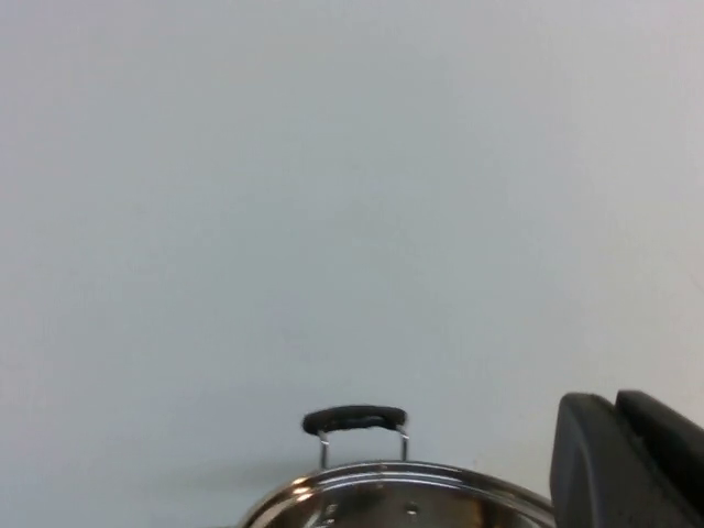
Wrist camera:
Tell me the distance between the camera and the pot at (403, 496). 47.7 centimeters.
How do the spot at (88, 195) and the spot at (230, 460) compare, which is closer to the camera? Should be the spot at (88, 195).
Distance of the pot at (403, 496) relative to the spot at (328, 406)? About 13.4 centimeters, straight-line.
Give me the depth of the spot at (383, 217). Approximately 55.6 centimeters.
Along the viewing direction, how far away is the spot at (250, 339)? 56.0 centimeters from the camera.
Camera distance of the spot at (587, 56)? Its depth is about 55.8 centimeters.
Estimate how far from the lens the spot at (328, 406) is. I'd estimate 59.1 centimeters.
